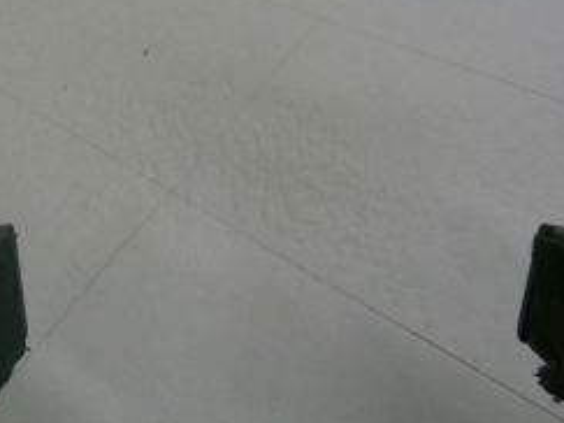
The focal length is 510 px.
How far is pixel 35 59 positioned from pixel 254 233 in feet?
0.41

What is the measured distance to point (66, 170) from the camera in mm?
168

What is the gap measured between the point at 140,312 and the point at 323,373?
0.177 ft

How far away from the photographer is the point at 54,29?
205 mm

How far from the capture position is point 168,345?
138 mm

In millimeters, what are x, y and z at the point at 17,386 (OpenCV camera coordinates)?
(-74, 49, 133)

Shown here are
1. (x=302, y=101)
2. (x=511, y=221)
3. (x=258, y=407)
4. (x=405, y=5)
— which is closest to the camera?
(x=258, y=407)

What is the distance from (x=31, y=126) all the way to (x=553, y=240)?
16.9 cm

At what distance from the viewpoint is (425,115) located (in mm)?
173

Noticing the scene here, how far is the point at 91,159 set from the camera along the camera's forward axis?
170 mm

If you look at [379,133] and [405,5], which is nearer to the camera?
[379,133]

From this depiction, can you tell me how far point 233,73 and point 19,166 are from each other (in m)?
0.08

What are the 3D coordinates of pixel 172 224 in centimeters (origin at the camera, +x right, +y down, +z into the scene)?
(-3.5, 0.4, 15.6)

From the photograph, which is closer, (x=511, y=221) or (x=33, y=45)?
(x=511, y=221)

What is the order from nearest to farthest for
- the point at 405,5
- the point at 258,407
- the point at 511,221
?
1. the point at 258,407
2. the point at 511,221
3. the point at 405,5

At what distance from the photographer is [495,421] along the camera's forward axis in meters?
0.13

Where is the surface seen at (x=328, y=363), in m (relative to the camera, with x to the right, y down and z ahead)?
(0.012, 0.040, 0.134)

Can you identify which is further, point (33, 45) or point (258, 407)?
point (33, 45)

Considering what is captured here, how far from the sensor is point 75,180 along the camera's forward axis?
16.6cm

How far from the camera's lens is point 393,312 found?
0.460 feet

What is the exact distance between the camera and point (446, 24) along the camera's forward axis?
193mm

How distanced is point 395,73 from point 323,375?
10.8cm

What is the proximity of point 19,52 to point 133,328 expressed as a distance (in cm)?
13.5
